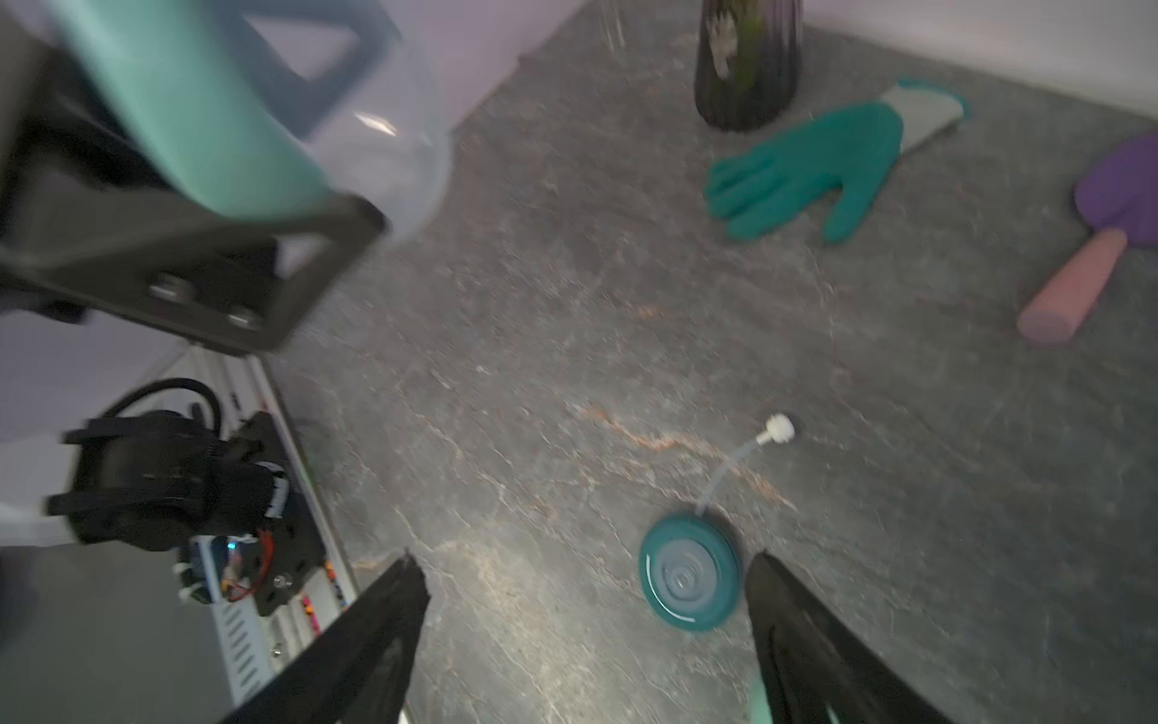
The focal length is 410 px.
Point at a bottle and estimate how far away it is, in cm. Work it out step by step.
Position in the image: (749, 31)
Endpoints: (696, 65), (800, 65)
Apparent size = 800 - 696 = 104 px
Actual size: about 9.6 cm
Distance = focal length * actual size / apparent size = 410 * 9.6 / 104 = 37.8 cm
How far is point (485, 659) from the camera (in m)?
0.303
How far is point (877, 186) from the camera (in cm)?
34.2
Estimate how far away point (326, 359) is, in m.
0.469
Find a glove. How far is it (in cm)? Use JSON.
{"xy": [842, 152], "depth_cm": 36.3}
